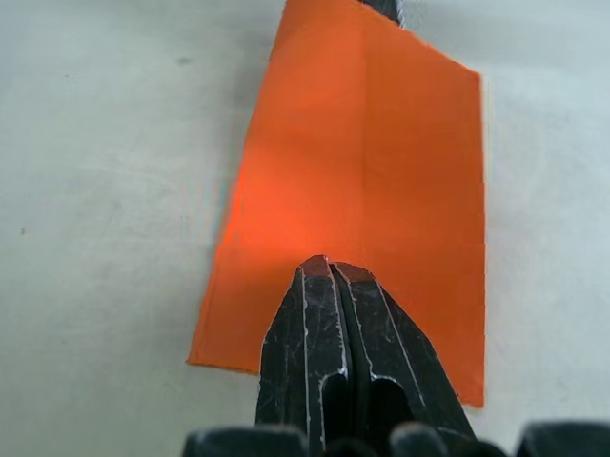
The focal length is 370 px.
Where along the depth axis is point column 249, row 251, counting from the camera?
107 millimeters

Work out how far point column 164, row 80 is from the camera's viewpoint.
143 millimeters

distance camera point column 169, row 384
95 millimeters

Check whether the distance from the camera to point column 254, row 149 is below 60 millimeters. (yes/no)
no

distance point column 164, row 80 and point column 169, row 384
109 millimeters

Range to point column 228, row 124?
137 millimeters

